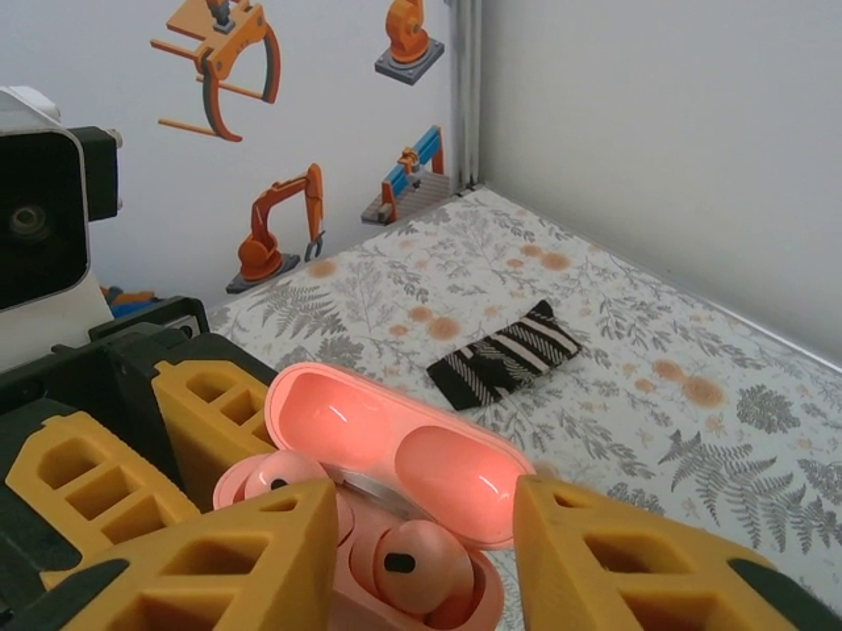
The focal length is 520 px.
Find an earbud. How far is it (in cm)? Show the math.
Position in the image: (413, 565)
Endpoints: (359, 538), (473, 595)
Size in pixels = √((473 - 359)² + (595 - 538)²) = 127 px
True size ≈ 2.3 cm
Distance from the camera = focal length × true size / size in pixels = 520 × 2.3 / 127 = 9.4 cm
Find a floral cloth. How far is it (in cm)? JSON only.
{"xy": [686, 414], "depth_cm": 52.5}
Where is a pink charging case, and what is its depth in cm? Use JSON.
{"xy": [454, 469], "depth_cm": 10.3}
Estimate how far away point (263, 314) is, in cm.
68.3
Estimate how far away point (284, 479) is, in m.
0.095
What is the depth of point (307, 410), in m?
0.113
